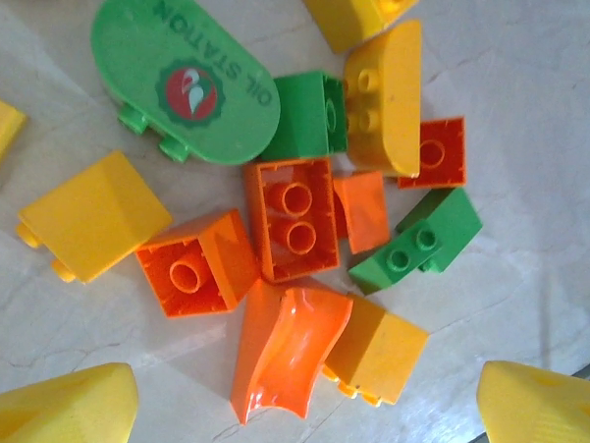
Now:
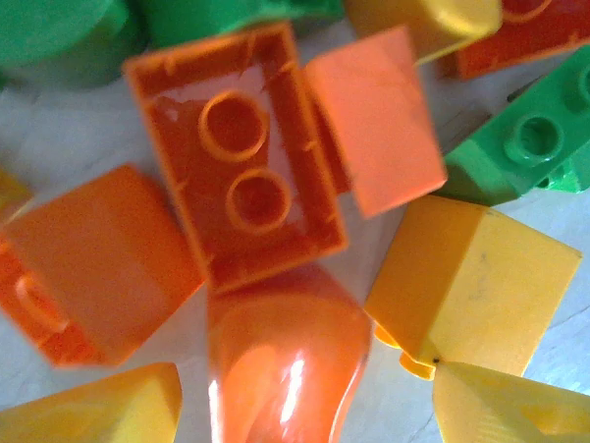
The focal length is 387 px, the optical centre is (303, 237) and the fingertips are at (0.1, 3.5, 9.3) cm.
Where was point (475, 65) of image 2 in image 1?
[405, 183]
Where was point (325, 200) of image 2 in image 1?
[333, 242]
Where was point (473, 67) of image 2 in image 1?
[404, 184]
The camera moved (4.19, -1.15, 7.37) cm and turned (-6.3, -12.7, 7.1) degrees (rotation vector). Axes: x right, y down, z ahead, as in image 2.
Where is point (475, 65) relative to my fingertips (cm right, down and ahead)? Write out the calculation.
In image 1: (405, 183)
Lens distortion: small
With the camera's turn undone = (405, 183) rotated by (6.3, 12.7, -7.1) degrees = (496, 112)
Parallax in y = 112 − 65 = 47 px
Pixels from centre = 112 − 237 = -125 px
Depth = (focal length × move down − pixels from centre × move ahead) / parallax = (387 × (-1.15) − (-125) × 7.37) / 47 = (-445.05 − (-921.25)) / 47 = 476.2 / 47 = 10.1 cm
Right of the camera = (x − centre x) × depth / focal length = (475 − 303) × 10.1 / 387 = 4.5 cm
Down from the camera = (y − centre y) × depth / focal length = (65 − 237) × 10.1 / 387 = -4.5 cm
From the fingertips = (right, down, depth) − fingertips = (4.5, -4.5, 10.1) − (0.1, 3.5, 9.3) = (4.4, -8.0, 0.8) cm
Between the fingers? no
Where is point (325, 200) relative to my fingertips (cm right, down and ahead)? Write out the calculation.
In image 1: (333, 242)
Lens distortion: small
With the camera's turn undone = (333, 242) rotated by (6.3, 12.7, -7.1) degrees = (420, 189)
Parallax in x = 420 − 325 = 95 px
Pixels from centre = 420 − 303 = 117 px
Depth = (focal length × move right − pixels from centre × move ahead) / parallax = (387 × 4.19 − 117 × 7.37) / 95 = (1621.53 − 862.29) / 95 = 759.24 / 95 = 8.0 cm
Right of the camera = (x − centre x) × depth / focal length = (325 − 303) × 8.0 / 387 = 0.5 cm
Down from the camera = (y − centre y) × depth / focal length = (200 − 237) × 8.0 / 387 = -0.8 cm
From the fingertips = (right, down, depth) − fingertips = (0.5, -0.8, 8.0) − (0.1, 3.5, 9.3) = (0.4, -4.3, -1.3) cm
Between the fingers? no
